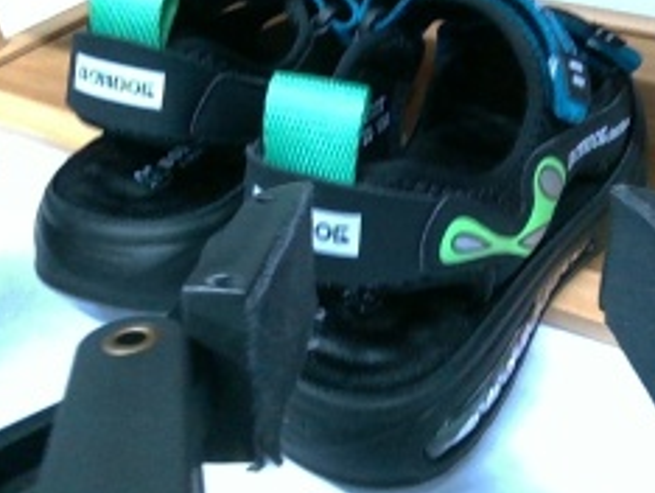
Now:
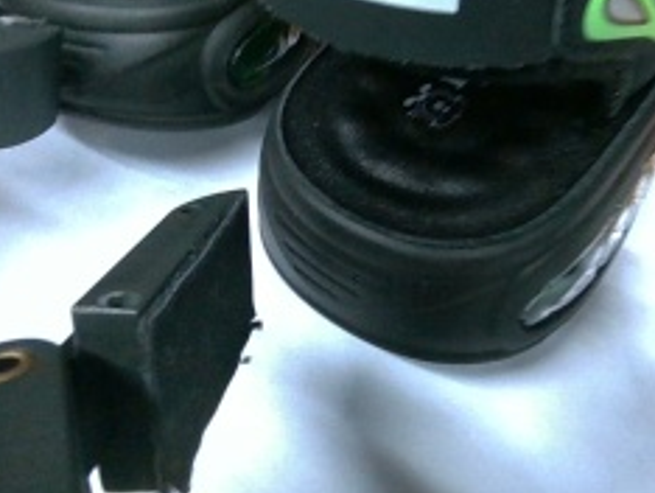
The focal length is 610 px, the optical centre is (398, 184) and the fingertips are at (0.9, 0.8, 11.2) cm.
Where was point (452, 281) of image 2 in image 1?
[371, 424]
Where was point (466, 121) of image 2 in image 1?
[385, 307]
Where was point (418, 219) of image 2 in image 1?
[348, 380]
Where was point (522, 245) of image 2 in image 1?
[420, 395]
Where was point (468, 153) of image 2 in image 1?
[386, 330]
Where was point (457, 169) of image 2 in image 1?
[376, 343]
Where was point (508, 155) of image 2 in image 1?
[413, 331]
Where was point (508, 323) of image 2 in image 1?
[415, 456]
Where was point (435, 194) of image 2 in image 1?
[360, 362]
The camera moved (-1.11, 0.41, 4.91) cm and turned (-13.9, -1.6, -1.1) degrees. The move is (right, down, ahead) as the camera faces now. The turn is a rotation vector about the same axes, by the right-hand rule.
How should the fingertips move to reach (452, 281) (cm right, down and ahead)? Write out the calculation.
Match in image 1: (371, 424)
Lens distortion: small
Corrected for the turn = (371, 424) rotated by (13.9, 1.6, 1.1) degrees = (386, 265)
Parallax in x = 386 - 452 = -66 px
Pixels from centre = 386 - 398 = -12 px
Depth = (focal length * move right - pixels from centre * move ahead) / parallax = (610 * (-1.11) - (-12) * 4.91) / (-66) = (-677.1 - (-58.92)) / (-66) = -618.18 / (-66) = 9.4 cm
Right of the camera = (x - centre x) * depth / focal length = (452 - 398) * 9.4 / 610 = 0.8 cm
Down from the camera = (y - centre y) * depth / focal length = (281 - 184) * 9.4 / 610 = 1.5 cm
Offset = (right, down, depth) - fingertips = (0.8, 1.5, 9.4) - (0.9, 0.8, 11.2) = (-0.1, 0.7, -1.8) cm
Between the fingers? yes
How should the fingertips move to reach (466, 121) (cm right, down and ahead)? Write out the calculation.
Match in image 1: (385, 307)
Lens distortion: small
Corrected for the turn = (385, 307) rotated by (13.9, 1.6, 1.1) degrees = (401, 157)
Parallax in x = 401 - 466 = -65 px
Pixels from centre = 401 - 398 = 3 px
Depth = (focal length * move right - pixels from centre * move ahead) / parallax = (610 * (-1.11) - 3 * 4.91) / (-65) = (-677.1 - 14.73) / (-65) = -691.83 / (-65) = 10.6 cm
Right of the camera = (x - centre x) * depth / focal length = (466 - 398) * 10.6 / 610 = 1.2 cm
Down from the camera = (y - centre y) * depth / focal length = (121 - 184) * 10.6 / 610 = -1.1 cm
Offset = (right, down, depth) - fingertips = (1.2, -1.1, 10.6) - (0.9, 0.8, 11.2) = (0.3, -1.9, -0.6) cm
Between the fingers? no
